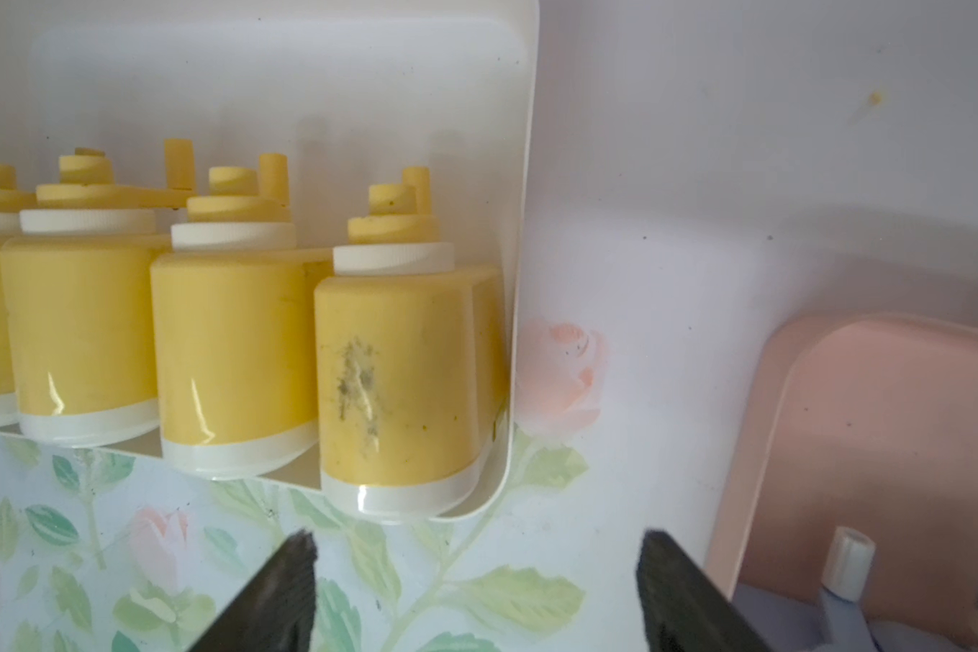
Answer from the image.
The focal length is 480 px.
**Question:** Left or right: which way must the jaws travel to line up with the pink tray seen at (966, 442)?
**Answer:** Right

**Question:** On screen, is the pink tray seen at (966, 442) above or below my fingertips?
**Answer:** Above

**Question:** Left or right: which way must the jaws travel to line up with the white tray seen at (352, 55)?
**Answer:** Left

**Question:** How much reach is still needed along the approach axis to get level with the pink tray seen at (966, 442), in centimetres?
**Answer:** About 7 cm

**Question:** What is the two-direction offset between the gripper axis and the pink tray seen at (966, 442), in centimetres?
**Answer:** 17 cm right; 4 cm down

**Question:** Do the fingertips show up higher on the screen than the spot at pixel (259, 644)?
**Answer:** Yes

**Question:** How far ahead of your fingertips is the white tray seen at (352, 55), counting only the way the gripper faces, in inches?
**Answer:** About 6 in

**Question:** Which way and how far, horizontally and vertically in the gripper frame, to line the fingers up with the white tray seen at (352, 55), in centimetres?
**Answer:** 6 cm left; 7 cm up

